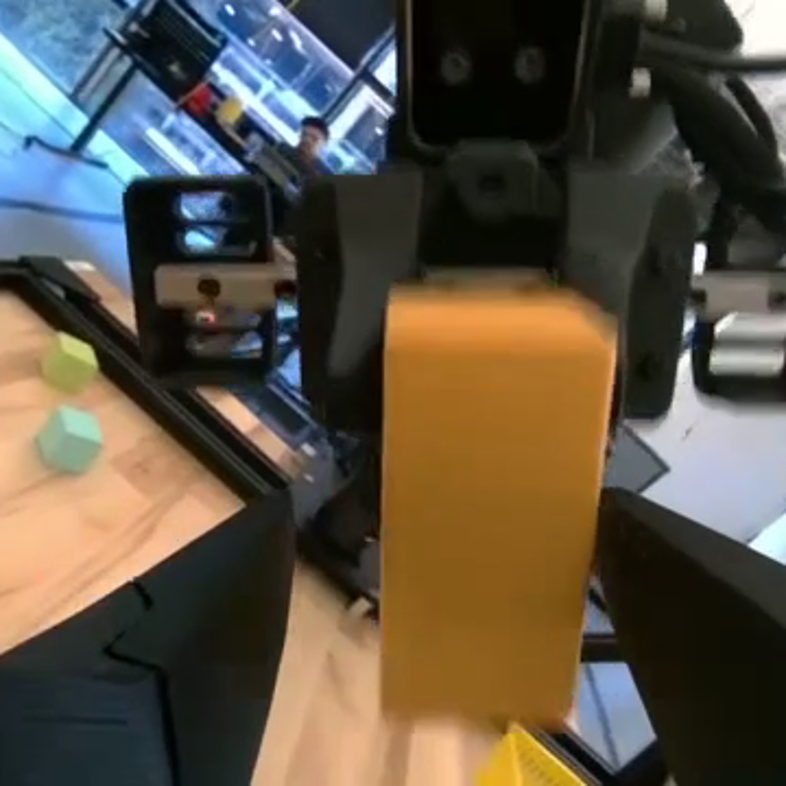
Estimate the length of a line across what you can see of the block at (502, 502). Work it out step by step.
Real size ≈ 2.8 cm
Edges: (380, 501), (596, 504)
Size in pixels = √((596 − 380)² + (504 − 501)²) = 216 px
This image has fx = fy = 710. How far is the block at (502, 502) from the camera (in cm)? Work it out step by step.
Distance from the camera = focal length × real size ÷ size in pixels = 710 × 2.8 ÷ 216 = 9.2 cm
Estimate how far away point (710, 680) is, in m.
0.075
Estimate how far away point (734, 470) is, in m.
4.173
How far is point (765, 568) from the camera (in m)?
0.076
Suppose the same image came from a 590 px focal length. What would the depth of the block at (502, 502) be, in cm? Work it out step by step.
Distance from the camera = focal length × real size ÷ size in pixels = 590 × 2.8 ÷ 216 = 7.6 cm
